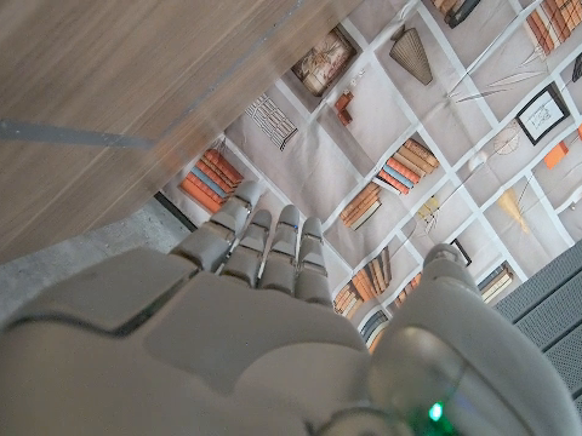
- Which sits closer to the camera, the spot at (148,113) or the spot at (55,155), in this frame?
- The spot at (55,155).
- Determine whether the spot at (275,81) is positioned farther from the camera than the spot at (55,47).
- Yes.
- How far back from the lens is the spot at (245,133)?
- 26.3 inches.
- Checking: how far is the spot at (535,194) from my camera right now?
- 27.4 inches.
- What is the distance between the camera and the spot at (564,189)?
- 27.2 inches.
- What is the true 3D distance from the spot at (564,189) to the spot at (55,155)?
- 41.8 inches.
